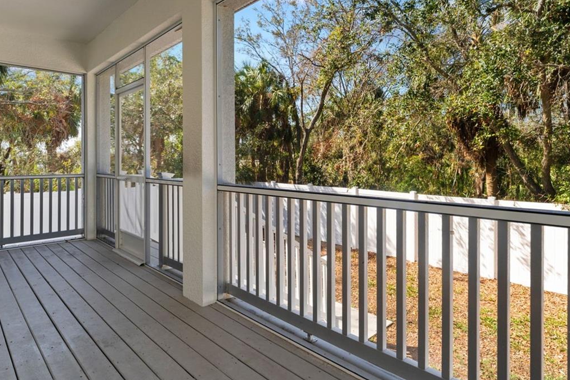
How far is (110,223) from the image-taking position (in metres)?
5.08

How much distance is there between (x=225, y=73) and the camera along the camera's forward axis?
9.60 feet

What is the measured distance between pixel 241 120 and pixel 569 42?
6.60 feet

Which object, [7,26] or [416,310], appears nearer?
[416,310]

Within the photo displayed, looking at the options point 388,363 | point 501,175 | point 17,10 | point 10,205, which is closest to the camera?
point 501,175

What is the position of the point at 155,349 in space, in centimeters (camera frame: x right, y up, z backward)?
(-75, -91, -231)

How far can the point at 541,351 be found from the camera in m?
1.56

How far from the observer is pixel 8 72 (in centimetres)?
679

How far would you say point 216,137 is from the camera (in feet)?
9.77

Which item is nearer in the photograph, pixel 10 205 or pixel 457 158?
pixel 457 158

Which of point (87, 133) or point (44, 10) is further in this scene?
point (87, 133)

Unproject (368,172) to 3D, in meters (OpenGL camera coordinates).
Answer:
(0.43, 0.10, -2.07)

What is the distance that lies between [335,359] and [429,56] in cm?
163

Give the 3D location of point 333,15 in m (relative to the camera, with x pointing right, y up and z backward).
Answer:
(0.27, 0.97, -2.14)

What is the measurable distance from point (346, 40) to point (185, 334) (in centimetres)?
199

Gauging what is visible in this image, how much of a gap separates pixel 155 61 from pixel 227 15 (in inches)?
51.2

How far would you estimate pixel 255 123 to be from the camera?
9.11ft

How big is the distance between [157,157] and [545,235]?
3.35 meters

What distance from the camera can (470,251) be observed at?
5.62 feet

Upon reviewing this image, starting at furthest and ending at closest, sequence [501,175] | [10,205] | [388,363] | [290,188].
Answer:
[10,205] → [290,188] → [388,363] → [501,175]

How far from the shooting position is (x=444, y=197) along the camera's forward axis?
5.82ft

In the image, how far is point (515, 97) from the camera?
1507mm

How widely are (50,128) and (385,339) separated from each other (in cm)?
726
